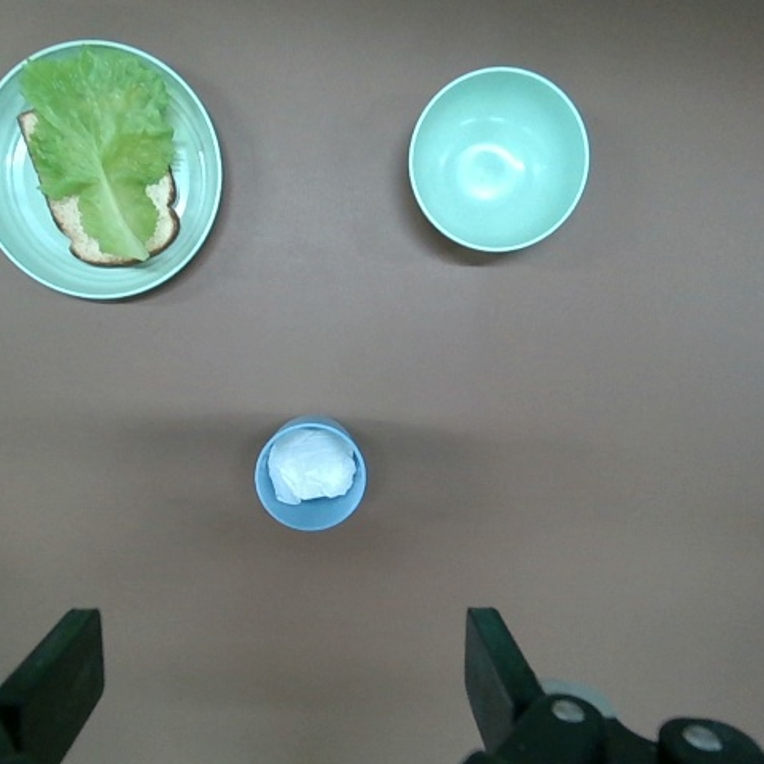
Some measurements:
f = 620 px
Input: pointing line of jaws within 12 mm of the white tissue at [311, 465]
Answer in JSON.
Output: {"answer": false}
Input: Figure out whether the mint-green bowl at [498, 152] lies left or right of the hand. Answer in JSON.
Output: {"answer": "right"}
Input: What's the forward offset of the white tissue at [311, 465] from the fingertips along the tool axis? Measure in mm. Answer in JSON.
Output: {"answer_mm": 317}
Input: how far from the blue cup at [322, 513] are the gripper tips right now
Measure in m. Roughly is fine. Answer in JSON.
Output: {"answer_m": 0.31}
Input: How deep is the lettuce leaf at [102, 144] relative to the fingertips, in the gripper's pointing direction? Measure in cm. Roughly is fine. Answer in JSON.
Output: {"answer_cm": 33}
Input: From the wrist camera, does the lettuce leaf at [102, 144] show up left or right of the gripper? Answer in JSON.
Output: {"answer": "left"}
